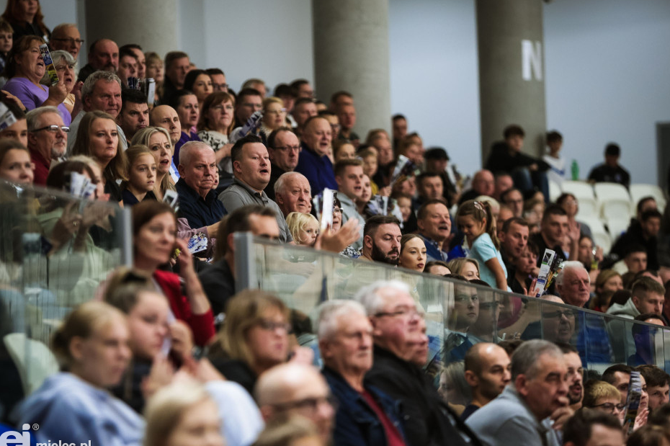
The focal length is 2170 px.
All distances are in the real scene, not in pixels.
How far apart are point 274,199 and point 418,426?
242 inches

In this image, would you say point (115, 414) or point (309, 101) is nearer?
point (115, 414)

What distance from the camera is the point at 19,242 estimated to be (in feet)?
22.9

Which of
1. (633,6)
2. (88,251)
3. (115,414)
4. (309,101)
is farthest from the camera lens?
(633,6)

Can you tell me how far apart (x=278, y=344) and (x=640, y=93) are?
28.4 meters

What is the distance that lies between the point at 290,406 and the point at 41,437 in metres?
0.72

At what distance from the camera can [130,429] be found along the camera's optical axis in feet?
20.3

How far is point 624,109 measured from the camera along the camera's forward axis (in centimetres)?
3484

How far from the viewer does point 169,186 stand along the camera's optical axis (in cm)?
1173

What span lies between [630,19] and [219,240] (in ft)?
89.0

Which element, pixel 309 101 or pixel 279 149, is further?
pixel 309 101

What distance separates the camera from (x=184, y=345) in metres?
6.79

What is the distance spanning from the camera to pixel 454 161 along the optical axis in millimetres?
35251

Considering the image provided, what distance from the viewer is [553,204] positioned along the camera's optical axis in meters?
17.8

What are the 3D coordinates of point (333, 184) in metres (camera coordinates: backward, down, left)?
(-15.63, -0.28, 0.01)

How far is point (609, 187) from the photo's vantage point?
27.8m

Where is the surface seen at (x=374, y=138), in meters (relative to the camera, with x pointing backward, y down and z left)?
(-19.25, -0.75, -0.35)

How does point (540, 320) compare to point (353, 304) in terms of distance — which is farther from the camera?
point (540, 320)

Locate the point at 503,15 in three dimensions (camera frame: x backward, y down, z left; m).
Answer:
(-28.08, -2.68, -2.18)

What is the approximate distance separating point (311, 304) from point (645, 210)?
1481 centimetres

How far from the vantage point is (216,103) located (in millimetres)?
14816

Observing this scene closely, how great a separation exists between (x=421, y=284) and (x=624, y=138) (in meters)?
26.0

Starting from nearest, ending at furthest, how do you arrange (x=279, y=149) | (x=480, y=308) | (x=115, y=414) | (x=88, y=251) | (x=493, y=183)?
(x=115, y=414)
(x=88, y=251)
(x=480, y=308)
(x=279, y=149)
(x=493, y=183)
